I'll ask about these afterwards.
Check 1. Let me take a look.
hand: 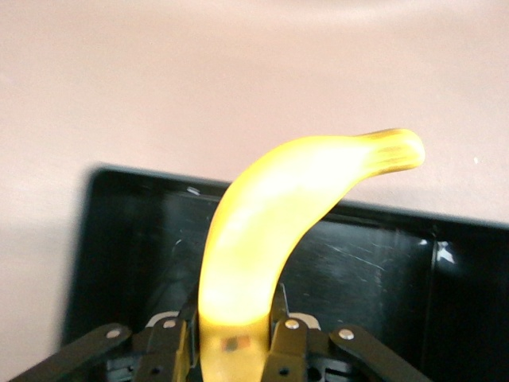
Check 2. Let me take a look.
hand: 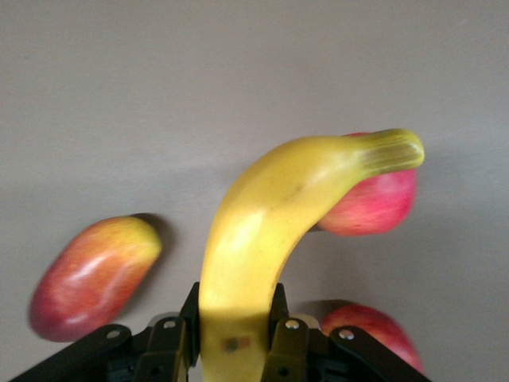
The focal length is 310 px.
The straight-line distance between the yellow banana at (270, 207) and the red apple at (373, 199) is 0.100 m.
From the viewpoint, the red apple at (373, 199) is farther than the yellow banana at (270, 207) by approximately 0.073 m.
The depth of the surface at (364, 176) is 0.133 m.
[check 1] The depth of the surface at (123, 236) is 0.277 m.
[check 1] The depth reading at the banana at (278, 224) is 0.120 m.
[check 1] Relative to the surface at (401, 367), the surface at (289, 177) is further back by 0.026 m.
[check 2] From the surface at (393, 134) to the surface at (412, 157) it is 0.013 m.
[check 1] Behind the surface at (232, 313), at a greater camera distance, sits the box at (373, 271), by 0.187 m.
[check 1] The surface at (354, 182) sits 0.126 m from the camera.
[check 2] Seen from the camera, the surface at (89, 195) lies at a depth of 0.275 m.
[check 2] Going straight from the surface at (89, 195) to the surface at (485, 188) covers 0.338 m.
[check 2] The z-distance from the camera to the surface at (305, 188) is 0.123 m.
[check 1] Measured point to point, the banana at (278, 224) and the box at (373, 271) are 0.227 m apart.
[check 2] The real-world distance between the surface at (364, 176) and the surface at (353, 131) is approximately 0.136 m.
